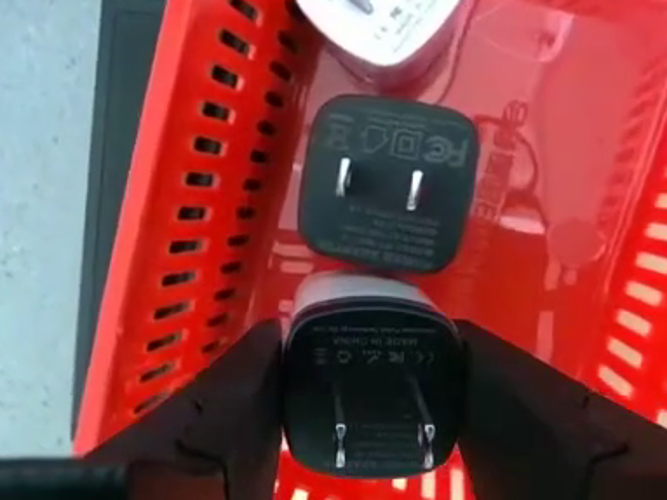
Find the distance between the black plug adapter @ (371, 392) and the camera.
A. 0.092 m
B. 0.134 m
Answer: A. 0.092 m
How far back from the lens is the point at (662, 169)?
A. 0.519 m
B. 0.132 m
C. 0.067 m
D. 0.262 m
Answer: B. 0.132 m
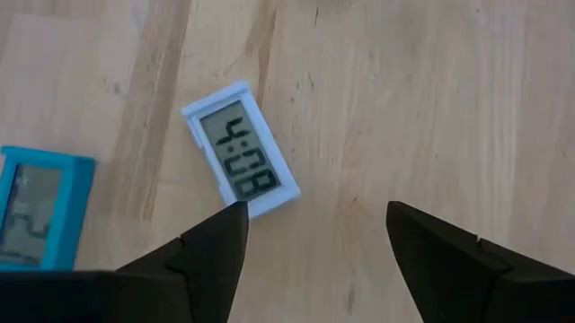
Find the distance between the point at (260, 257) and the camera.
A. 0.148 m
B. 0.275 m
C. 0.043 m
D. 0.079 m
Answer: A. 0.148 m
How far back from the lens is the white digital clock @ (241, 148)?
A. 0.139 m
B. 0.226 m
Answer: A. 0.139 m
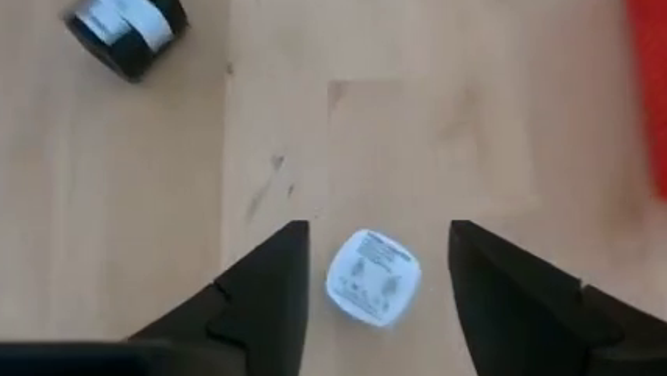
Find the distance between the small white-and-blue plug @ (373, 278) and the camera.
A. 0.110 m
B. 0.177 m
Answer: B. 0.177 m
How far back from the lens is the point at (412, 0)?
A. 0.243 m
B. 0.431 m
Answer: A. 0.243 m
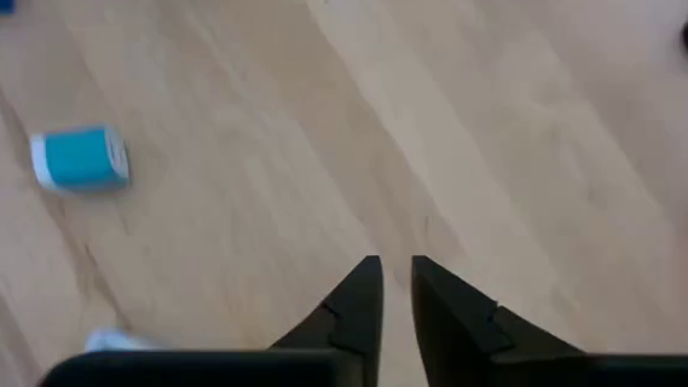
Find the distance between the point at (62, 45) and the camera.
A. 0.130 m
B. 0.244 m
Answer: B. 0.244 m
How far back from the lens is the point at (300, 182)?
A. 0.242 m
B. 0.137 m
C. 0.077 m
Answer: A. 0.242 m
